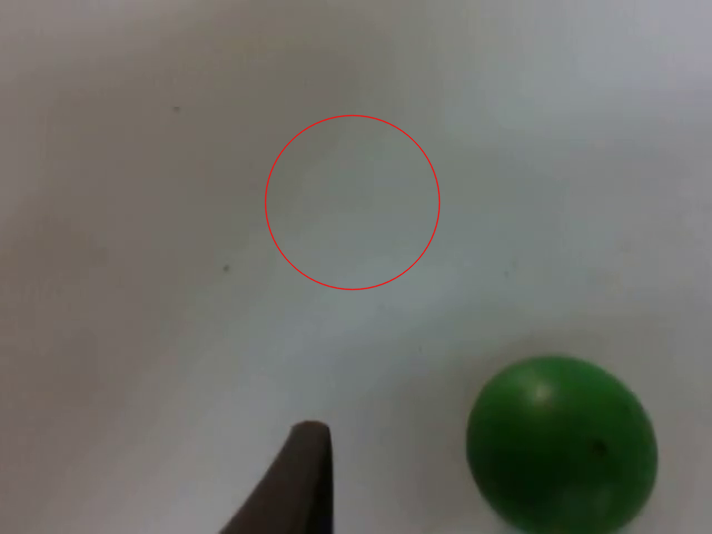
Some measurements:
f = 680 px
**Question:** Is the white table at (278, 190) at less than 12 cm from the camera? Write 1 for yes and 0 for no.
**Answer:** 0

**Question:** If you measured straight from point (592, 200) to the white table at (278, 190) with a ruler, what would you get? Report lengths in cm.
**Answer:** 10.0 cm

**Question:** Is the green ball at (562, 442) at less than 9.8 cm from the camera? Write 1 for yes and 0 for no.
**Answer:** 0

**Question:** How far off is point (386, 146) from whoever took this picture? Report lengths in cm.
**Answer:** 22.0 cm

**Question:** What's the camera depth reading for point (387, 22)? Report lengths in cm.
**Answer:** 23.1 cm

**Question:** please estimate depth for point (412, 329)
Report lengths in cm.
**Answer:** 20.5 cm

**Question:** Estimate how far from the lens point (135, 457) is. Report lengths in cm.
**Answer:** 19.2 cm

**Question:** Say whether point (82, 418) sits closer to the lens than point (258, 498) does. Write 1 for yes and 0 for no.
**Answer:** 0

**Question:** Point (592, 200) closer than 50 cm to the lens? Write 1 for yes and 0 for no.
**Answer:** 1

